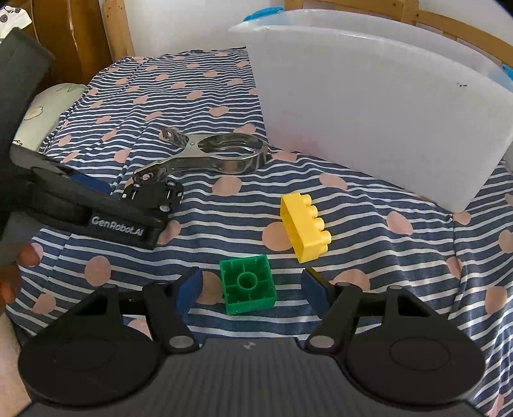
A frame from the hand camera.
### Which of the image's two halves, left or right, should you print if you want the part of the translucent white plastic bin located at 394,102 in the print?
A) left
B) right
B

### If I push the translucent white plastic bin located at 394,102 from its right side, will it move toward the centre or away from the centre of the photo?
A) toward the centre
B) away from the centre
A

